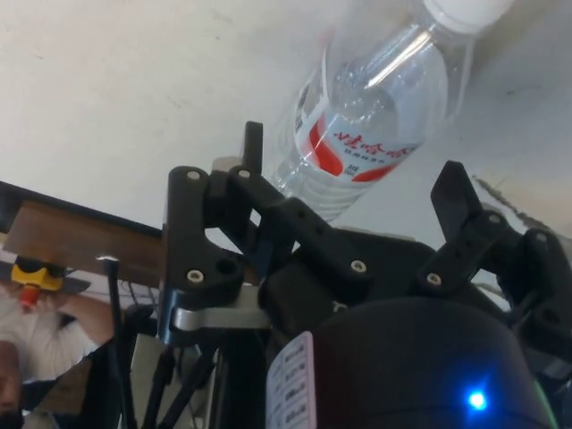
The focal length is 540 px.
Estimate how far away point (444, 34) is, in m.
0.203
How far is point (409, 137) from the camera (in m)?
0.244
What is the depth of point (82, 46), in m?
0.322
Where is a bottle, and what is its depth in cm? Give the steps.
Location: (375, 116)
Opposite edges: (320, 60), (445, 123)
Apparent span = √((445 − 320)² + (123 − 60)²) = 140 px
True span ≈ 6.4 cm
Depth = focal length × true span ÷ apparent span = 540 × 6.4 ÷ 140 = 24.7 cm
